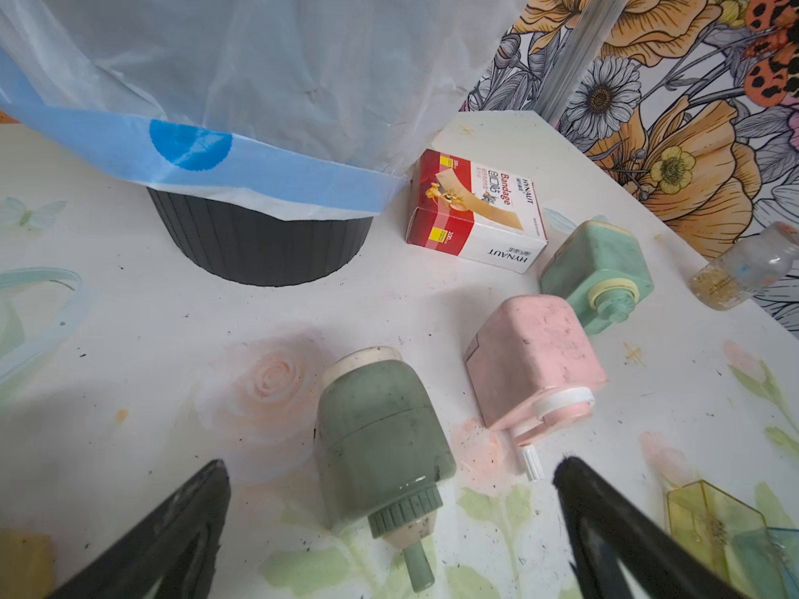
measured fingertip distance to the dark green sharpener at x=386, y=431 = 5cm.
